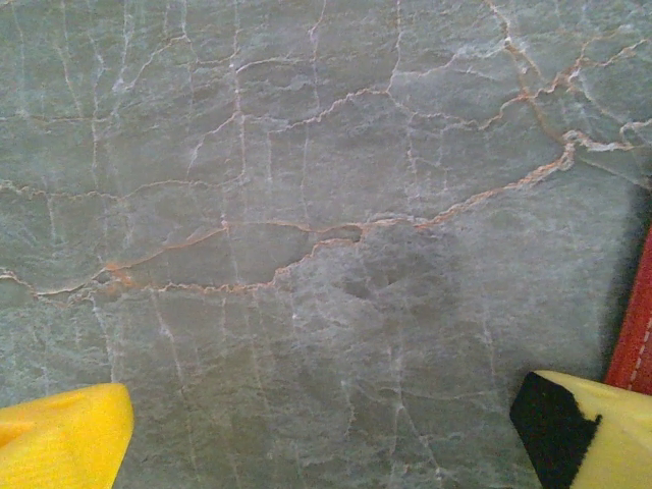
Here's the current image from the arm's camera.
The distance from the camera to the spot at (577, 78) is 0.096 m.
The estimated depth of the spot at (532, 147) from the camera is 0.096 m.
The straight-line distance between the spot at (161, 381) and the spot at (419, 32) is 0.116 m.
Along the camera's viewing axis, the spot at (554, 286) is 0.093 m out.
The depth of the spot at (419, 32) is 0.103 m.
